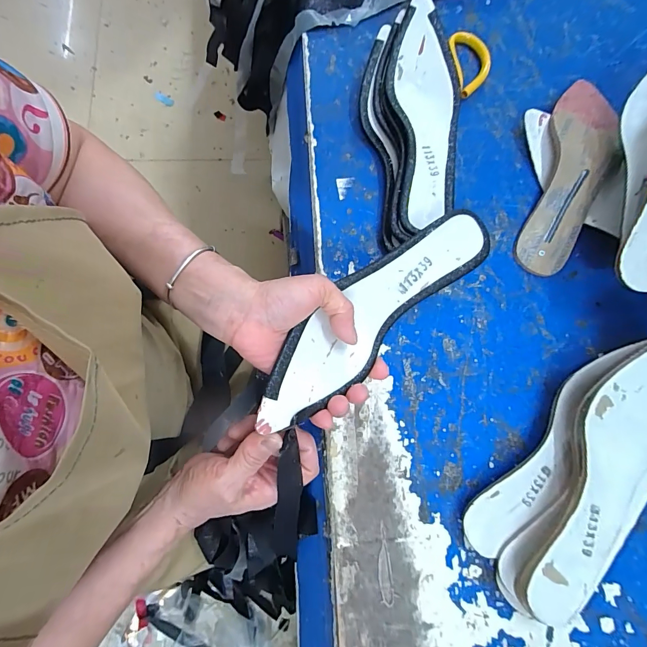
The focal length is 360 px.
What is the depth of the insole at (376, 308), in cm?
29.5
